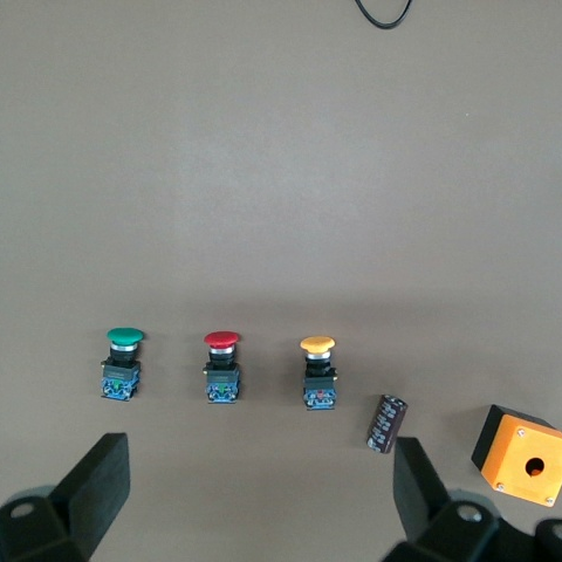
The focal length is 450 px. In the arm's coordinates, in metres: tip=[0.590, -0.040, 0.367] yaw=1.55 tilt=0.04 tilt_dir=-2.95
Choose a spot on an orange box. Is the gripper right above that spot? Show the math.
Orange box: at (526, 456)
Where the gripper would land: (286, 308)
Gap right in the image ≈ 0.259 m
Gap up in the image ≈ -0.157 m
Image right, in the arm's axes = (cos(yaw), sin(yaw)) = (cos(1.55), sin(1.55)) = (0.021, 1.000)
Image up, in the arm's axes = (-sin(yaw), cos(yaw)) = (-1.000, 0.021)
Move = gap right × image right + gap up × image up = 0.259 × (0.021, 1.000) + (-0.157) × (-1.000, 0.021) = (0.162, 0.256) m
Goal = tip + move = (0.590, -0.040) + (0.162, 0.256) = (0.752, 0.216) m
Distance to move = √(0.162² + 0.256²) = 0.303 m
Lined up (within 0.02 m)? 0.303 ≥ 0.02, so no
